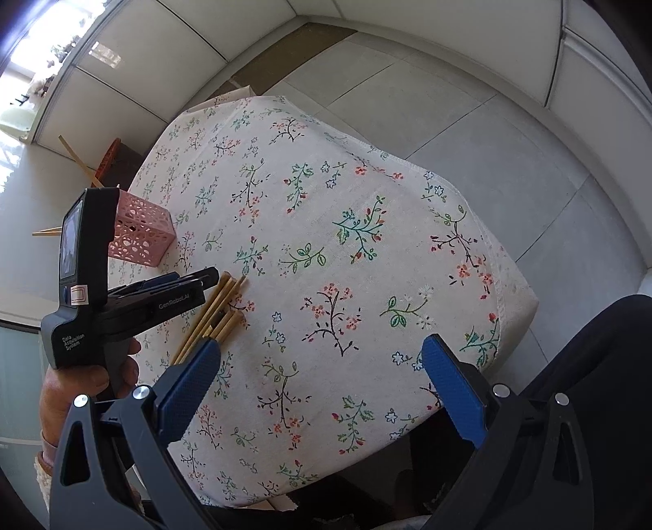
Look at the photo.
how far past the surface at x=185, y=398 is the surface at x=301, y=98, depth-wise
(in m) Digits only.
0.570
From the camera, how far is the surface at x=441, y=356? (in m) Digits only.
0.091
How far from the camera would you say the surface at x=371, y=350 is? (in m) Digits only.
0.176
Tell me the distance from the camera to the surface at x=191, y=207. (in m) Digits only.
0.308
